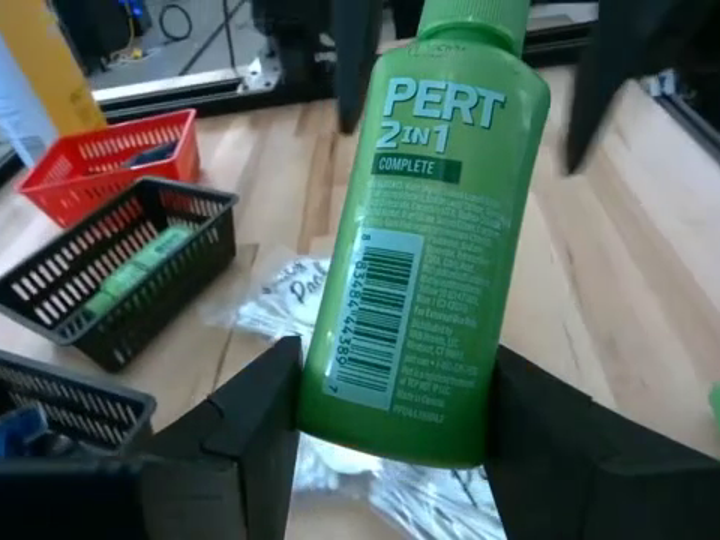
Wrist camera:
**What's the depth to the spot at (278,270), in cm? Answer in JSON.**
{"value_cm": 36.2}

**Is the green bottle at (432,239) less than 4 centimeters out from the lens? Answer in JSON.**
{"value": false}

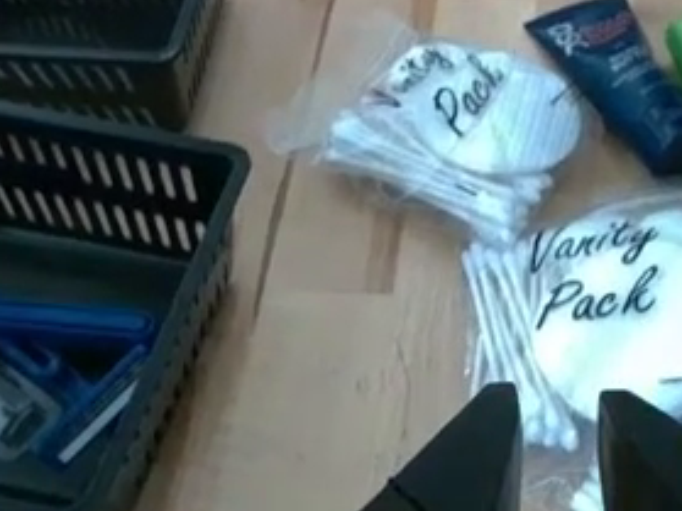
**What's the depth to the dark blue tube at (627,79), in cm? Answer in JSON.**
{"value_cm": 28.2}

**Is the white cotton swab packs at (617,299) less than 40 centimeters out from the lens? Answer in JSON.**
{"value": true}

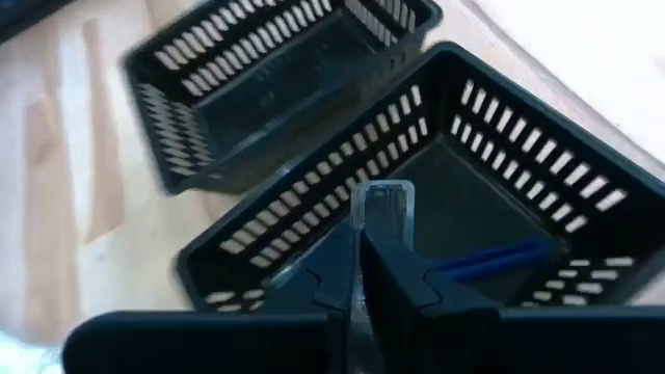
**What's the depth to the spot at (354,163), in cm? Answer in JSON.**
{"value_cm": 16.6}

**Is the blue razor at (498,256) less than 21 centimeters out from the lens? Answer in JSON.**
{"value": true}

